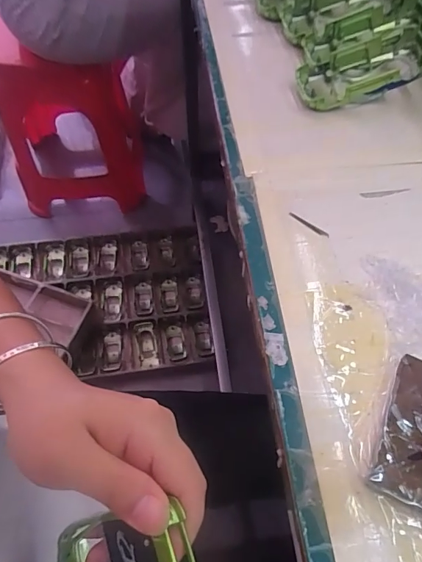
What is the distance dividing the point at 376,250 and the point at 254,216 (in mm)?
109

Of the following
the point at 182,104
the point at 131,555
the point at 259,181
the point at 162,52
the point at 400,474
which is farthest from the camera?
the point at 182,104

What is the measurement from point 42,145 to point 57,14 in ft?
2.17

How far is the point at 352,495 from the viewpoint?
0.25 meters

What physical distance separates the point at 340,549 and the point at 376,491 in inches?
1.68

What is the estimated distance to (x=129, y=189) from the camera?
53.33 inches

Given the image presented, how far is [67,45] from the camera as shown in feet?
3.21

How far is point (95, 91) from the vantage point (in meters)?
1.17

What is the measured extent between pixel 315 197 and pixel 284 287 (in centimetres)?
10.4

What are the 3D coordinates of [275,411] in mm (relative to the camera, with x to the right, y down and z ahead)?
(49, 98, 288)

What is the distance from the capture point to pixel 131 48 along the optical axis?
98.9 centimetres

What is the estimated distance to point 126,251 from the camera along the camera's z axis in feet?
4.19

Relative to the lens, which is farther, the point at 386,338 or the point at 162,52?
the point at 162,52

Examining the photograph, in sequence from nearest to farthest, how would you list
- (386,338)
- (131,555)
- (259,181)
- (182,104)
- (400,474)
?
(131,555) < (400,474) < (386,338) < (259,181) < (182,104)

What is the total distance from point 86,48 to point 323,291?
878 mm

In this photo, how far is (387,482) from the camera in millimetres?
248

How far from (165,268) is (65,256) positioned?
289 millimetres

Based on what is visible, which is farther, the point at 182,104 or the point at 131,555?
the point at 182,104

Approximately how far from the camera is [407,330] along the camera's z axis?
1.032 feet

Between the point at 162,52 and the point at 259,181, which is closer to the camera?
the point at 259,181

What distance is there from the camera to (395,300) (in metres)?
0.33

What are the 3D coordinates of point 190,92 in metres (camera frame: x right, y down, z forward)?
(-0.036, -0.428, 1.068)

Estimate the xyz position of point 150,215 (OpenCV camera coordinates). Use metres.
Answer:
(-0.174, -0.180, 1.354)
